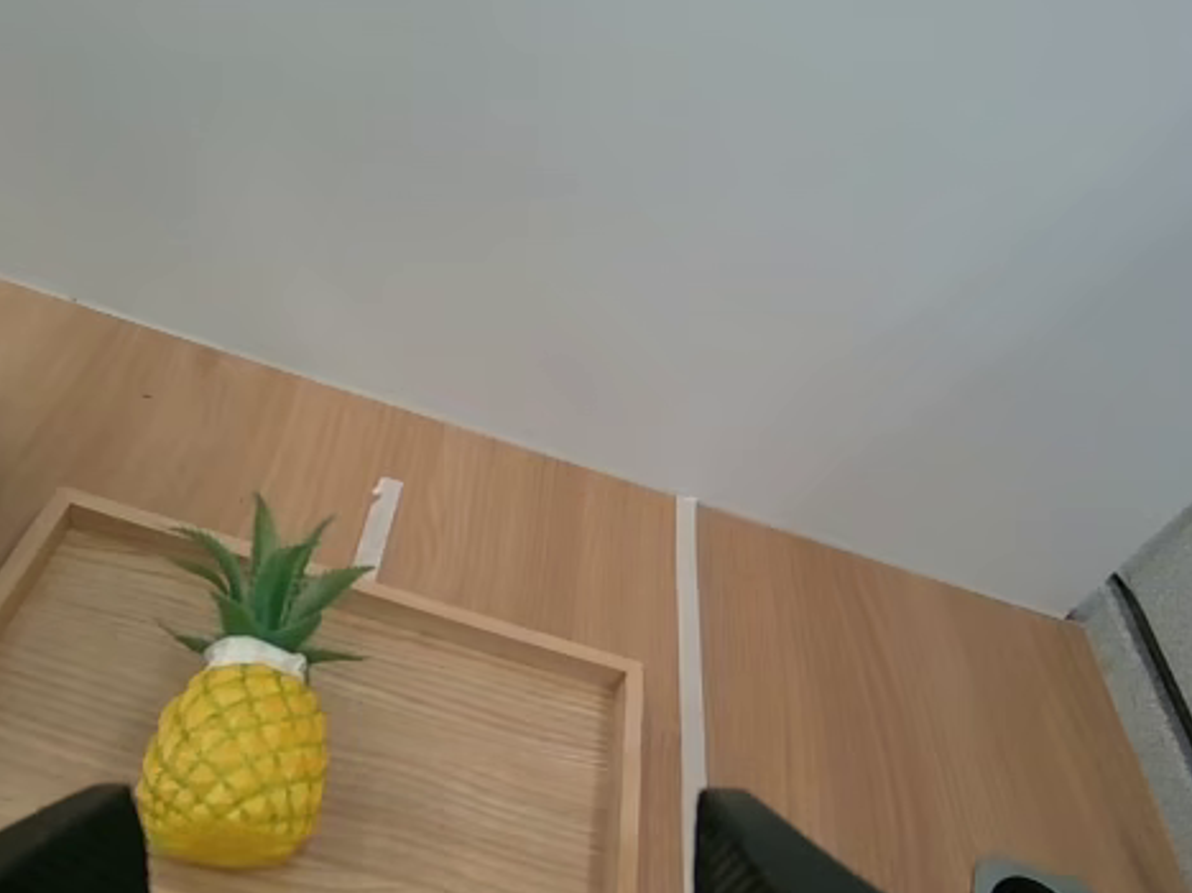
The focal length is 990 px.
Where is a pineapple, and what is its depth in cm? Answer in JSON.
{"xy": [233, 771], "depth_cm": 30.3}
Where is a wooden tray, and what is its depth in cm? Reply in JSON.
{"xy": [465, 878], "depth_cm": 36.3}
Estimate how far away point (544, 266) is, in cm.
48.3
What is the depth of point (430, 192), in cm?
46.2
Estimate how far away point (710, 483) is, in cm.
56.3
